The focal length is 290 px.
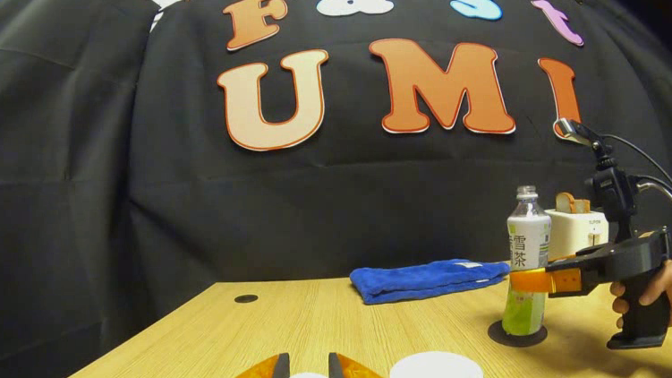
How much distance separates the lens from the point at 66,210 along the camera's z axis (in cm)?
42.0

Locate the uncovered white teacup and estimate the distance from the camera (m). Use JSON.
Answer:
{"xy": [436, 376], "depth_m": 0.194}

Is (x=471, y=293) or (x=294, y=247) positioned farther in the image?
(x=294, y=247)

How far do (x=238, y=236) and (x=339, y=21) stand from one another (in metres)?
0.783

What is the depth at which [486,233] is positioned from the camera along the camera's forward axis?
68.1 cm

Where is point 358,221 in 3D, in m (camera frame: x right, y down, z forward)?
(0.058, 0.094, 0.726)

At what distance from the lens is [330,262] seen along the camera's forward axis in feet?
2.429

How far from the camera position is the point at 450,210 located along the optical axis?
691 millimetres

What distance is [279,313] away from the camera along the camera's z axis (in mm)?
523

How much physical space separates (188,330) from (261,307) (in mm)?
183

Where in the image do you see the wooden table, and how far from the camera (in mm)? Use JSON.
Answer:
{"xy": [358, 321], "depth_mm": 471}

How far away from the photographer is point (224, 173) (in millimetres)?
754

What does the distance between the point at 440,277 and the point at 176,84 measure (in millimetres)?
955

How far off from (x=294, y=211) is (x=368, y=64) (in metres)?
0.495

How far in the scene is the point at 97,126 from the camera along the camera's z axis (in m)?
0.555

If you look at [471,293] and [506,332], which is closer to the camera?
[506,332]

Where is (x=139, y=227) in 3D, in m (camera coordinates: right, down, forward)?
(-0.597, 0.113, 0.716)

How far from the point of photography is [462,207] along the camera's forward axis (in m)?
0.686

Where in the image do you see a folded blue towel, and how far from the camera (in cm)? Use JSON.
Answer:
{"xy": [425, 277], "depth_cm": 58.8}

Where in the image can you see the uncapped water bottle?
[526,263]

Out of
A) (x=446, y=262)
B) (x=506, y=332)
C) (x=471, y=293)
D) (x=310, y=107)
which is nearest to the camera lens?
(x=506, y=332)

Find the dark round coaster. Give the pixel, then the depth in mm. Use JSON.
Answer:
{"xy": [523, 341], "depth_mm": 297}
